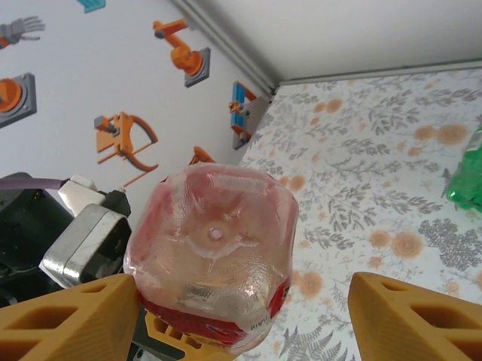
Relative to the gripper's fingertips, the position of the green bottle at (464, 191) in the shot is higher.
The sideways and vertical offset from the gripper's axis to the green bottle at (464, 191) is 11.2 in right and 4.3 in down.
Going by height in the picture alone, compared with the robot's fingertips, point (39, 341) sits lower.
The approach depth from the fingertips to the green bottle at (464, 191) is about 10.4 in.
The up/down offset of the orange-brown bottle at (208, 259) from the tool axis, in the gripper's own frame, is 0.3 in up.
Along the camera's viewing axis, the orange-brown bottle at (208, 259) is 3.6 in out.
